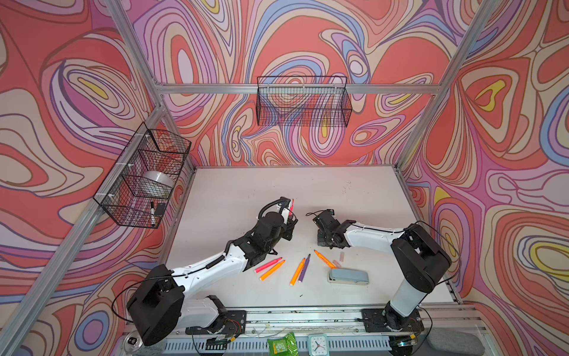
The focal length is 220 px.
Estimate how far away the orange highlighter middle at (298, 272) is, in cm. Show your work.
Opposite edges: (291, 286), (304, 257)
Actual span ~ 12.0 cm
Span in pixels = sqrt((304 - 291)**2 + (286 - 257)**2) = 32 px
Distance from the camera = focal length * actual span / span in pixels = 220 * 12.0 / 32 = 82.5 cm
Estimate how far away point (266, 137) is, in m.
1.145
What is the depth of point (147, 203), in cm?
75.6
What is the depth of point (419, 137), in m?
1.111
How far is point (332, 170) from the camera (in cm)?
123.3
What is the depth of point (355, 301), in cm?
80.1
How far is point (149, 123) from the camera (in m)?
0.862
